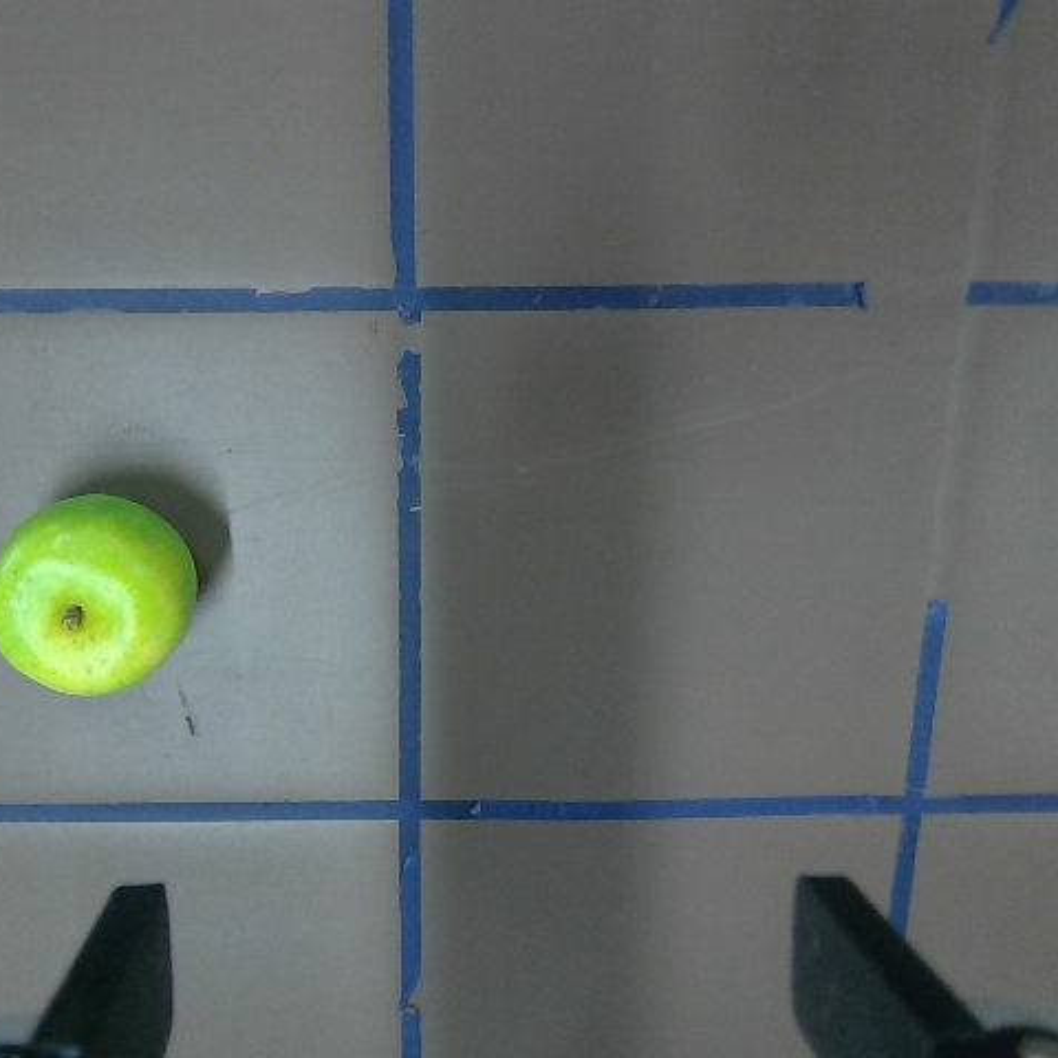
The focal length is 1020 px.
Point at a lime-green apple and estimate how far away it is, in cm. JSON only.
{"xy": [89, 600], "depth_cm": 39.6}
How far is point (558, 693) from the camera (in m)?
0.47
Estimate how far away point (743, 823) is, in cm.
48.9
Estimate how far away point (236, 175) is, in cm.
41.5
